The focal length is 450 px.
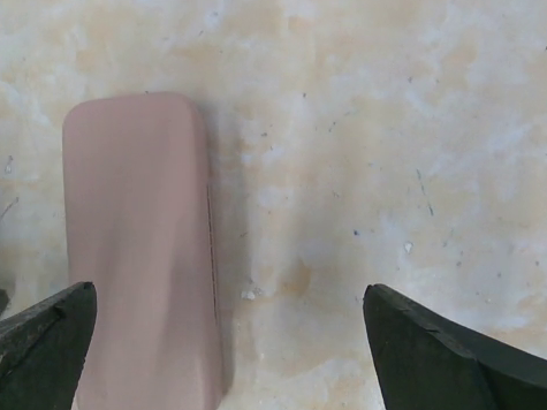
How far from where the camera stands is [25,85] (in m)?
0.252

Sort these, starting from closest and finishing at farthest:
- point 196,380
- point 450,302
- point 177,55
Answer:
point 196,380 → point 450,302 → point 177,55

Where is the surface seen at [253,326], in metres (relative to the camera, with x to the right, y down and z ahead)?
(-0.010, 0.063, 0.230)

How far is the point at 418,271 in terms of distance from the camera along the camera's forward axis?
8.93 inches

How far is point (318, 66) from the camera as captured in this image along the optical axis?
240mm

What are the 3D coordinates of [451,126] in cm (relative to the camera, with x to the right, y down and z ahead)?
(8.8, -3.9, 23.2)

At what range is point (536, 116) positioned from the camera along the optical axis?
0.230m

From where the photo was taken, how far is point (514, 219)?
226 millimetres

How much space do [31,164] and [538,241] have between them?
0.880 feet

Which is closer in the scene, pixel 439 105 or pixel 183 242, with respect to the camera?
pixel 183 242

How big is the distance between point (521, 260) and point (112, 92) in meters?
0.228

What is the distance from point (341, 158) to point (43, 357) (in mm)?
170

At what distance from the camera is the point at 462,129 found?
0.232 metres

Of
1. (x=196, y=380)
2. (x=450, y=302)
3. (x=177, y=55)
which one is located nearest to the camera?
(x=196, y=380)

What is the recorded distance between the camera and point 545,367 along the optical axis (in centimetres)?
8.4

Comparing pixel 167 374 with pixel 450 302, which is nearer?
pixel 167 374

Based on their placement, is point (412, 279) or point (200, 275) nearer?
point (200, 275)

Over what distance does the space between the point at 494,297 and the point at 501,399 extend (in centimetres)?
16.3

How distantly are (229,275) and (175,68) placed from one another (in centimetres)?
11.6

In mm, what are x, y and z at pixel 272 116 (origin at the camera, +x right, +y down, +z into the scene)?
(-1, -46, 239)

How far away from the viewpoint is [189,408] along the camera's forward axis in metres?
0.199

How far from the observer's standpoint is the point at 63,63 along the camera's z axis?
0.251 m

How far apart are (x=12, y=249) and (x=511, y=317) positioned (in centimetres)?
26.5
